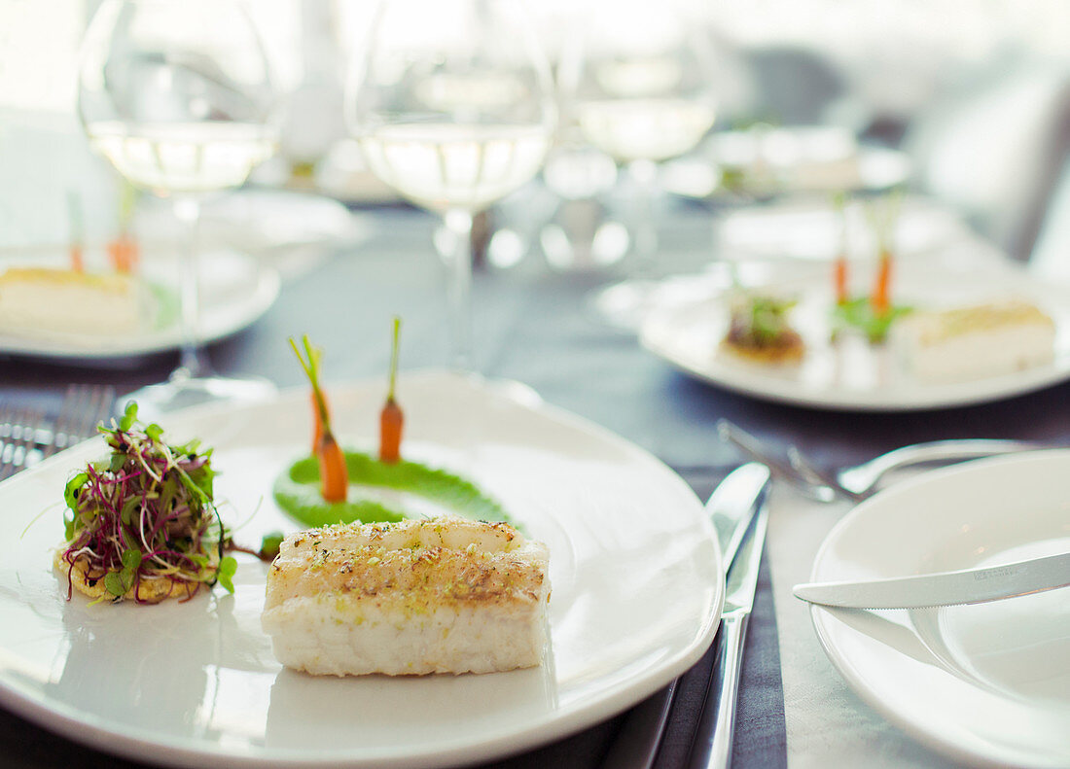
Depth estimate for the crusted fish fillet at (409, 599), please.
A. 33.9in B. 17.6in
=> B. 17.6in
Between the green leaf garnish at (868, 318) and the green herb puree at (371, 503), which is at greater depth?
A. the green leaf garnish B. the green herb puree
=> A. the green leaf garnish
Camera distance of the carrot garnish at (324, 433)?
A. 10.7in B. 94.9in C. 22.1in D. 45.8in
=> C. 22.1in
